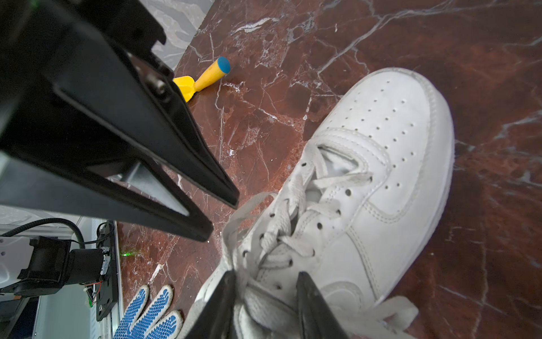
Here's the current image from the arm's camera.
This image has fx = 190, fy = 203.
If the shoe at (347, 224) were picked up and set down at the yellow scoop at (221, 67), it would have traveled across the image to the left.
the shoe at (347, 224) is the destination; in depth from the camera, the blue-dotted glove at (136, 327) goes closer
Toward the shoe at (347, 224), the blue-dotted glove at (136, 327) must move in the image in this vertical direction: up.
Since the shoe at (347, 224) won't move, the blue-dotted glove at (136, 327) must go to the right in the image to meet it.
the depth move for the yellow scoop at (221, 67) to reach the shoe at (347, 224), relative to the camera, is closer
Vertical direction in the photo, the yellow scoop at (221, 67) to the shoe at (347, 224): down.
